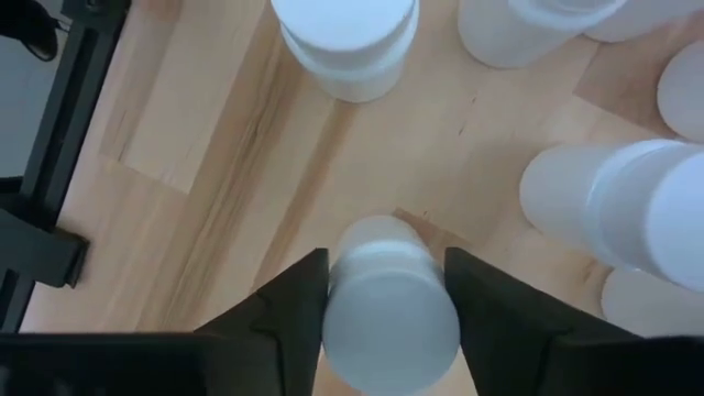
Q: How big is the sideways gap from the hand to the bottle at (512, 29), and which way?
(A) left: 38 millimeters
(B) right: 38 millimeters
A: (B) right: 38 millimeters
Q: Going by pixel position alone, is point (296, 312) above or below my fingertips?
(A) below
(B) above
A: (A) below
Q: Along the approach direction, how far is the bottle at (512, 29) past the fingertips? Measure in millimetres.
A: 26 millimeters
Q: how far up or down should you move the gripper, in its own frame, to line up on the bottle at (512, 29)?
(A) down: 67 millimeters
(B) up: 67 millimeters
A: (B) up: 67 millimeters
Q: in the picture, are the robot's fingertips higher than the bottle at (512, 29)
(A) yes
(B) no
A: (B) no
